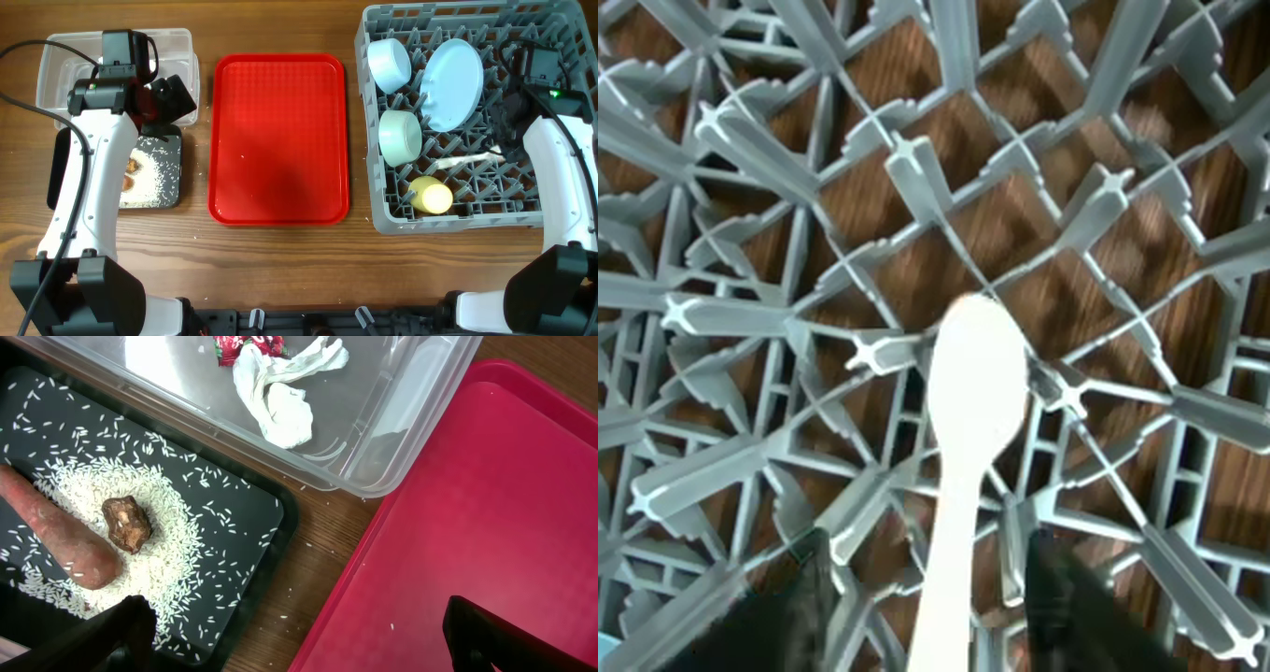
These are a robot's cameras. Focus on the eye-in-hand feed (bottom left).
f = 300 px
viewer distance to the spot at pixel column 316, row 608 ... 10.6 inches.
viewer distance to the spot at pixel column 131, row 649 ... 3.3 inches.
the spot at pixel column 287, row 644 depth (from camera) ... 10.6 inches.
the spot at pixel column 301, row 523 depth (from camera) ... 10.4 inches.
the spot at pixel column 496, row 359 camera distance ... 10.1 inches.
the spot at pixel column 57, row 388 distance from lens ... 9.4 inches.
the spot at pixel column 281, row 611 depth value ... 10.5 inches.
